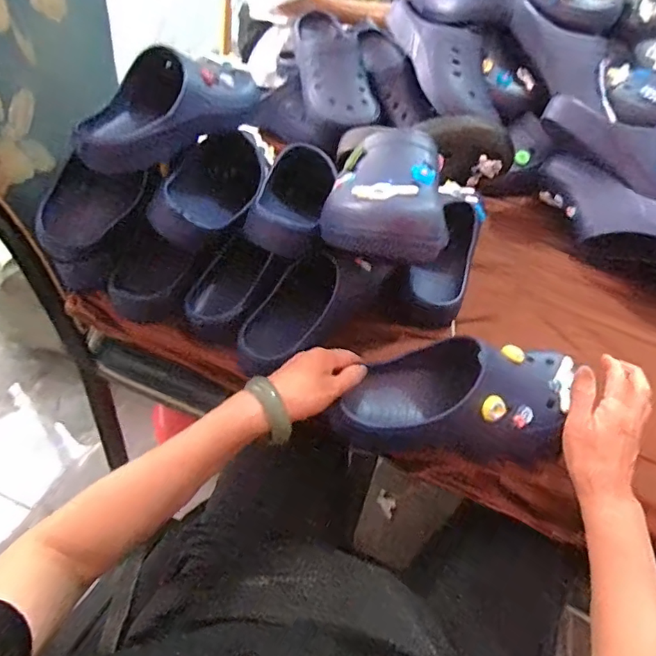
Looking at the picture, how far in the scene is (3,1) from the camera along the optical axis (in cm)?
55.7

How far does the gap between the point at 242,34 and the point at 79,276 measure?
1095mm

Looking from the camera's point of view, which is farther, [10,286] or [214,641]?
[10,286]

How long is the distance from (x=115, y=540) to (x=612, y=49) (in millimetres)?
1172

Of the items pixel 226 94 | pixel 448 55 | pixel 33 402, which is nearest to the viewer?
pixel 226 94

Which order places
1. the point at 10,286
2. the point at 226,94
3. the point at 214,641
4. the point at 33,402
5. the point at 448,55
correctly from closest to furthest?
the point at 214,641
the point at 226,94
the point at 448,55
the point at 10,286
the point at 33,402

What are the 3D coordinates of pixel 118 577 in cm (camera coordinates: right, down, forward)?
(-24.7, 29.4, 60.6)

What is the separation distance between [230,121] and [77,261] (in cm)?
26.3

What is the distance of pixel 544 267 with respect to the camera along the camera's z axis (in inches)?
29.50

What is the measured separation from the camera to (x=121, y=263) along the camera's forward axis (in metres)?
0.624

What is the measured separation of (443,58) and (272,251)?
469mm

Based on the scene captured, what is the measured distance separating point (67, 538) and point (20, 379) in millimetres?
1012

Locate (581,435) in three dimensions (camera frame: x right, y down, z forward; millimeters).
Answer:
(231, 98, 469)

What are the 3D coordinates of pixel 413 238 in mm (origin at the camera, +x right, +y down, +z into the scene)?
(77, -80, 463)

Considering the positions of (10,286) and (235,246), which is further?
(10,286)

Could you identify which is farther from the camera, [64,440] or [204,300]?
[64,440]

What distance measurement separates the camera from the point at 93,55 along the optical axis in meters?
0.754

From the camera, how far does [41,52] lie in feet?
2.090

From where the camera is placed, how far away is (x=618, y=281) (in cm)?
76.5

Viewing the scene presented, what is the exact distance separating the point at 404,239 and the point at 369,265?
182mm

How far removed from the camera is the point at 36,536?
0.386m

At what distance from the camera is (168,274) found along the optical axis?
62.8 cm

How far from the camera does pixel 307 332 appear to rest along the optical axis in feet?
1.953
